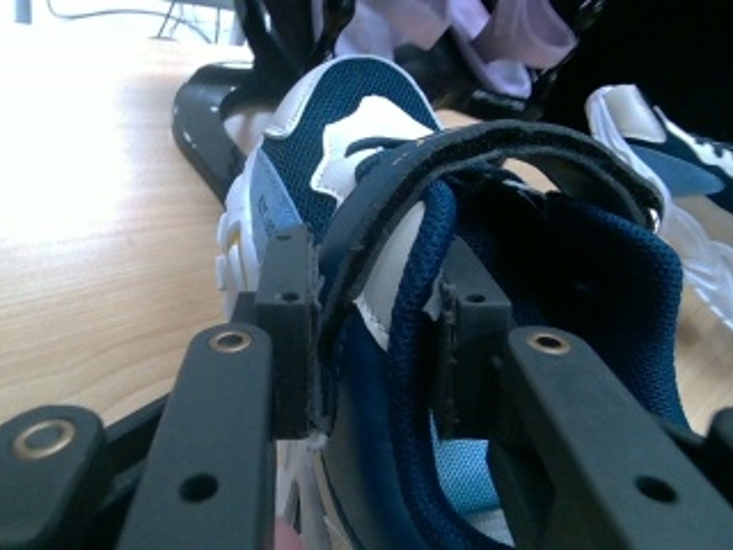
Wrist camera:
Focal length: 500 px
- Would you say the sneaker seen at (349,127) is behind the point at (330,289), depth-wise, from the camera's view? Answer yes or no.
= Yes
